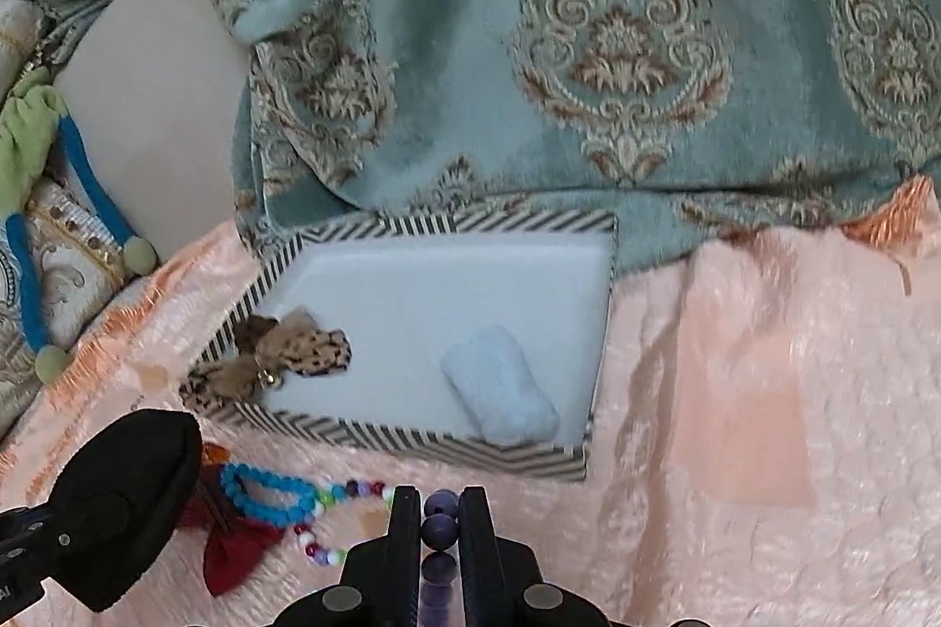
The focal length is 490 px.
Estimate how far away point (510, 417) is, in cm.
26.6
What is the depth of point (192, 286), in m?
0.572
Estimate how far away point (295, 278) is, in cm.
49.7
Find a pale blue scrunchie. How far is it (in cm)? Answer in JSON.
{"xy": [487, 369], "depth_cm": 28.2}
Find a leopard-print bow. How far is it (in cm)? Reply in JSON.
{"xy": [272, 347], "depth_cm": 38.3}
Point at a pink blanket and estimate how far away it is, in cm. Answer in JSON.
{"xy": [809, 469], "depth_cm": 21.2}
